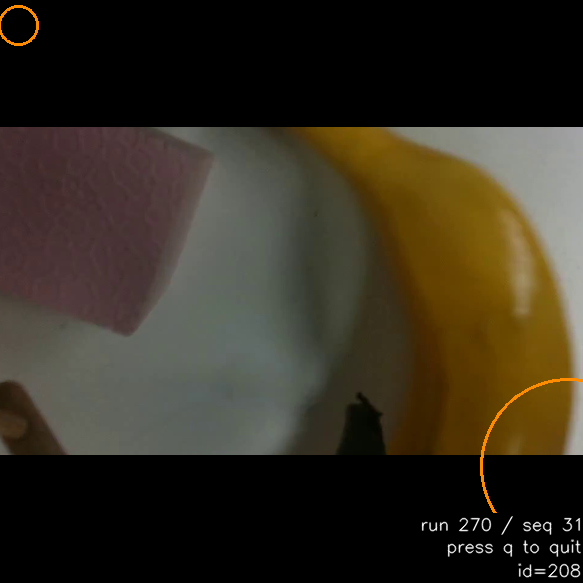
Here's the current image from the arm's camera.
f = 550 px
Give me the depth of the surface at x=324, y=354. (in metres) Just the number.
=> 0.14
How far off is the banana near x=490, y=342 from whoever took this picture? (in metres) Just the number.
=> 0.11
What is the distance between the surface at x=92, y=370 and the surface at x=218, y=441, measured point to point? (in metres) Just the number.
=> 0.04
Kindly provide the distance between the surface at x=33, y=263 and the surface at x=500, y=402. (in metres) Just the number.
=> 0.09
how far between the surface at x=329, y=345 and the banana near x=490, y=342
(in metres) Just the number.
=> 0.04
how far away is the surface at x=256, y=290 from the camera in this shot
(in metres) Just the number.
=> 0.14
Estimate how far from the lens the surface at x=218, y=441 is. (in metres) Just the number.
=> 0.15
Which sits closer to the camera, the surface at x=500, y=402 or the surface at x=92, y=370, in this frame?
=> surface at x=500, y=402
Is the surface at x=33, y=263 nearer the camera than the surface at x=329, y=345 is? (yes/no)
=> Yes.
